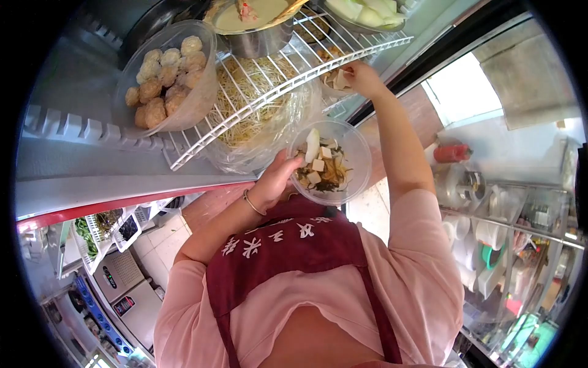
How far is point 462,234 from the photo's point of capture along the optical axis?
1319 mm

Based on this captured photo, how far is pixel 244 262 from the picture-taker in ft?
0.73

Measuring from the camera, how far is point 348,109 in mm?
773

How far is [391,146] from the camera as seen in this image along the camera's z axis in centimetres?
33.1

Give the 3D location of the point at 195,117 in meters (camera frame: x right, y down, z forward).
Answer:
(-0.142, -0.096, 0.201)

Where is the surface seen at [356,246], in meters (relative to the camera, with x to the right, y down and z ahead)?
(0.073, 0.075, 0.250)

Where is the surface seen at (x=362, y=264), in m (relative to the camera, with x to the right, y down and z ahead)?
(0.074, 0.093, 0.222)

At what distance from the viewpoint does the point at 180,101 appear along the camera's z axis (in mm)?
153

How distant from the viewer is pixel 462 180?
95.7cm

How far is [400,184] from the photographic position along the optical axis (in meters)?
0.31

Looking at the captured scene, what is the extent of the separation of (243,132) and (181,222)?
54.33 inches

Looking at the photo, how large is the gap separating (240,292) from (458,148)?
1.97m

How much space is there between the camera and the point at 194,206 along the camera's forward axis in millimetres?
1329

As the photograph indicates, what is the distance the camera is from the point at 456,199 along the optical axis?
1.02 metres
